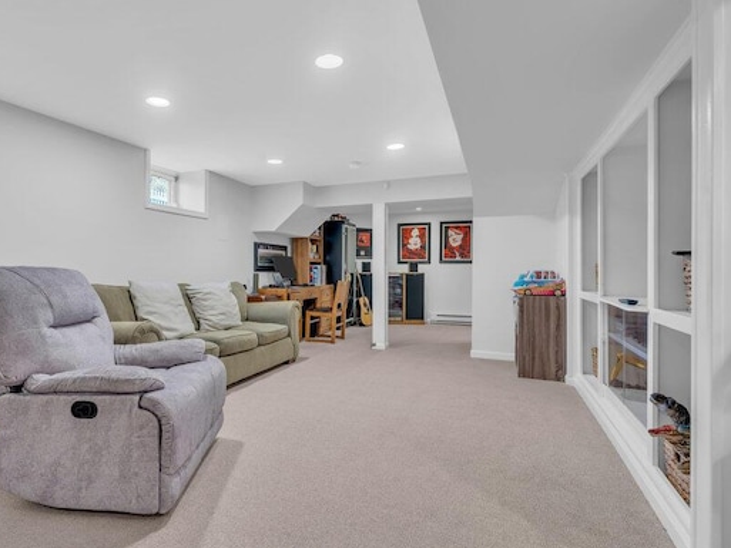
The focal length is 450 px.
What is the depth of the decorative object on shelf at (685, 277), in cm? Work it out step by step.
Opposite edges: (676, 250), (691, 309)
Actual size ≈ 23.4 cm
Size in pixels = √((691 − 676)² + (309 − 250)²) = 61 px
Depth = focal length × actual size / size in pixels = 450 × 23.4 / 61 = 172.6 cm
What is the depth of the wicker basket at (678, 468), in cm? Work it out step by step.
Opposite edges: (663, 439), (688, 505)
Actual size ≈ 25.9 cm
Size in pixels = √((688 − 663)² + (505 − 439)²) = 71 px
Depth = focal length × actual size / size in pixels = 450 × 25.9 / 71 = 164.2 cm
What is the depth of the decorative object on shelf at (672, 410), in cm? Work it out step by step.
Opposite edges: (653, 392), (689, 432)
Actual size ≈ 19.8 cm
Size in pixels = √((689 − 653)² + (432 − 392)²) = 54 px
Depth = focal length × actual size / size in pixels = 450 × 19.8 / 54 = 165.0 cm
